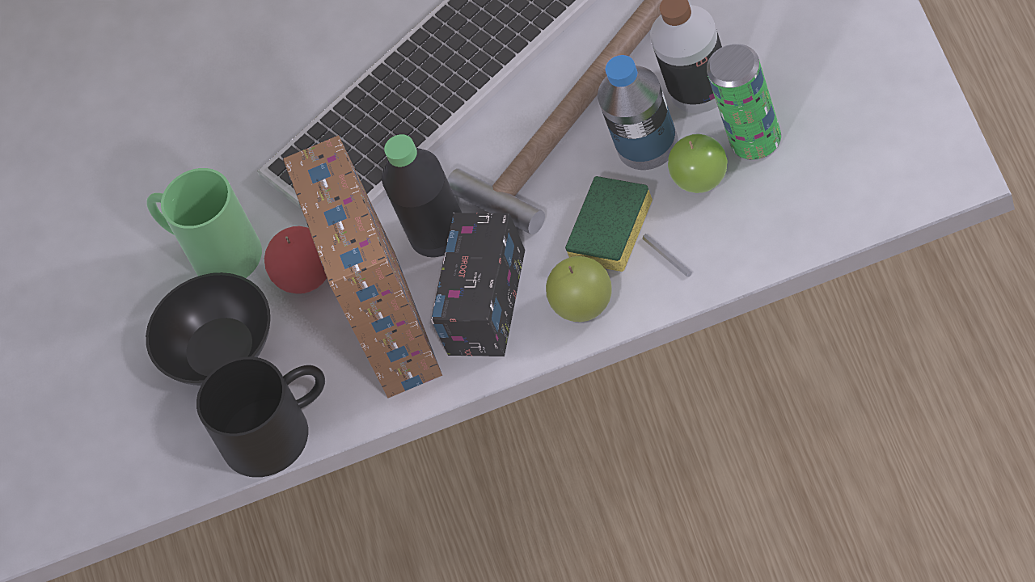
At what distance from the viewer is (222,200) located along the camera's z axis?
3667mm

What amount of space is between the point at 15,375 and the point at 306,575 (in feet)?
2.587

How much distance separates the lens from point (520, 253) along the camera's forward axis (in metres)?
3.591

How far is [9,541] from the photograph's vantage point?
11.691 ft

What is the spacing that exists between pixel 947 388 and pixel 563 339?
0.901 m

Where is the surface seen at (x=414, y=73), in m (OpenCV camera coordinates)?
(-0.109, -0.230, 3.746)

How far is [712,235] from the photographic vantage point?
356.4 cm

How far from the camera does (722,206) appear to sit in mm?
3581

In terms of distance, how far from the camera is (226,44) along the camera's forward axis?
12.637ft

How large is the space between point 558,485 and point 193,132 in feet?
2.620

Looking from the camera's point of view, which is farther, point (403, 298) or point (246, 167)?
point (246, 167)

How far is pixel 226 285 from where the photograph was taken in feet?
11.928

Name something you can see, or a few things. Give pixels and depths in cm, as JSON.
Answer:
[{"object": "sponge", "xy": [610, 222], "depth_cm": 356.9}, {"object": "can", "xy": [744, 101], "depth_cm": 351.6}]

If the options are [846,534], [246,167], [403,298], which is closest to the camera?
[403,298]

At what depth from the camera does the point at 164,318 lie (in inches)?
142.97

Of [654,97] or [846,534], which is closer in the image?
[654,97]

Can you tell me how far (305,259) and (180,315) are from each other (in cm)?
14.9

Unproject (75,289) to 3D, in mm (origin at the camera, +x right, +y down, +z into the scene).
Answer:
(-462, -1, 3718)
